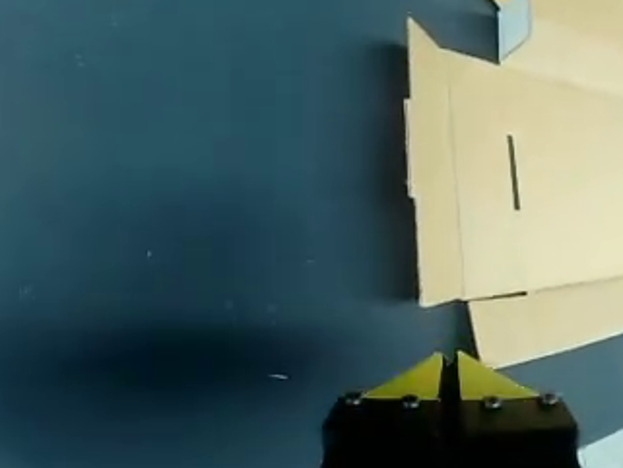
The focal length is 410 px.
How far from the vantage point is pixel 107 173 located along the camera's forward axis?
0.176 metres

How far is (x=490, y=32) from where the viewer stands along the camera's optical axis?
0.217 meters

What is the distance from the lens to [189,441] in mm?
170

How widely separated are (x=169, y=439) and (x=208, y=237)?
9.6cm

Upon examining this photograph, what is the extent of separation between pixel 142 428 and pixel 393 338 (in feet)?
0.432

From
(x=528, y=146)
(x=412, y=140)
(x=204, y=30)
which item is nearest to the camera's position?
(x=412, y=140)

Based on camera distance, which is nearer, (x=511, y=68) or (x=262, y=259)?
(x=262, y=259)

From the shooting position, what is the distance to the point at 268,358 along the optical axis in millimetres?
180

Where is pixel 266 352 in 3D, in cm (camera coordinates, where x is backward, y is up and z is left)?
(-18.0, -5.3, 2.2)

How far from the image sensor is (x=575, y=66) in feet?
0.743

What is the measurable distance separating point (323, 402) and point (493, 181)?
0.484ft

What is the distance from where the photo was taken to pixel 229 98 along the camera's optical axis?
188 mm

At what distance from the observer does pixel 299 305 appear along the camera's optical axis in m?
0.184

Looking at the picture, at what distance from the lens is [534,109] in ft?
0.710

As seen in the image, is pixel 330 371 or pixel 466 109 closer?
pixel 330 371

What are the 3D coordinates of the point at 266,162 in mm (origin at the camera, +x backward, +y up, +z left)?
(-188, 32, 22)

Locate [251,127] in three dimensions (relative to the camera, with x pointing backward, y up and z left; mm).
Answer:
(-188, 49, 30)

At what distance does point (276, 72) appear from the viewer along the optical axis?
19.3 cm

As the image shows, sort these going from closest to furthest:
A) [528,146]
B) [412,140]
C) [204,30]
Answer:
[412,140]
[204,30]
[528,146]

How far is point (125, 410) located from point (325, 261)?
12.3 centimetres

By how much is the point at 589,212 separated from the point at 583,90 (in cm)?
9.1

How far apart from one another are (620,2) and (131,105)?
1.291 feet

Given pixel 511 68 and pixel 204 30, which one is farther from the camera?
pixel 511 68
